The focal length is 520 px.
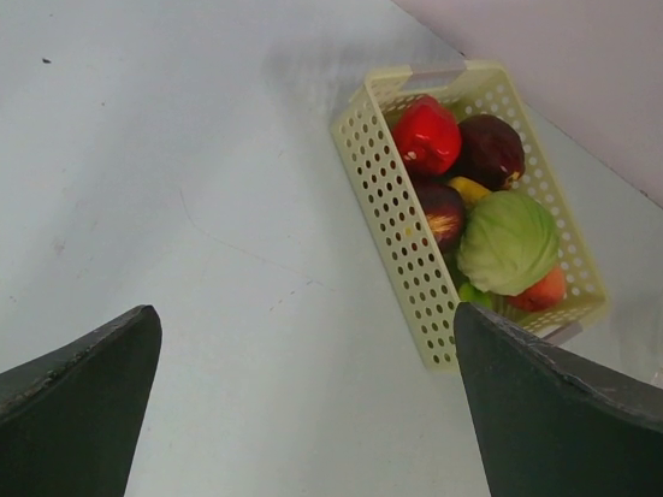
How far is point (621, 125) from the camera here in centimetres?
73.5

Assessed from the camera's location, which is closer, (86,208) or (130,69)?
(86,208)

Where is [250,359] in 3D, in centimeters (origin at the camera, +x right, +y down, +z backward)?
(-6.6, 9.0, -42.0)

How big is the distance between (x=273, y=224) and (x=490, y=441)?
1.189 feet

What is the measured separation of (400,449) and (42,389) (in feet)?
1.40

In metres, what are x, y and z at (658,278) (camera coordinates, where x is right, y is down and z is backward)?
(0.475, 0.044, -0.767)

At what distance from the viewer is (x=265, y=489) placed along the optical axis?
1.300 feet

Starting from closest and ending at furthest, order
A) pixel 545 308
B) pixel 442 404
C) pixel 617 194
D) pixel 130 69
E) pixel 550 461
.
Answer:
1. pixel 550 461
2. pixel 130 69
3. pixel 442 404
4. pixel 545 308
5. pixel 617 194

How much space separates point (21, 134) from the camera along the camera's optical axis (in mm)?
379

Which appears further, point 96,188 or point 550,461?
point 96,188

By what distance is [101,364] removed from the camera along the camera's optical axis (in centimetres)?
10.7

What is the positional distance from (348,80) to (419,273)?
23.6cm

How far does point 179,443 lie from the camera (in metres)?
0.38

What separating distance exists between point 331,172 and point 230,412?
248mm

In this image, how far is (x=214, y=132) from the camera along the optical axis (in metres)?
0.46

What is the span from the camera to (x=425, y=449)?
48.0cm

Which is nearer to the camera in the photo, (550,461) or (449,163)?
(550,461)

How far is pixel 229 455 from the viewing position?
38.9cm

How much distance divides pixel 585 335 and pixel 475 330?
585 millimetres

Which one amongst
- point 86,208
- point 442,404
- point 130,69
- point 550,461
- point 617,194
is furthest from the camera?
point 617,194

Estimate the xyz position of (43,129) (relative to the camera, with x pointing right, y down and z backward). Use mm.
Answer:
(-221, -92, -388)

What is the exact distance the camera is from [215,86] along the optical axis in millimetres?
478

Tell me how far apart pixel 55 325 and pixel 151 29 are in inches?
10.84
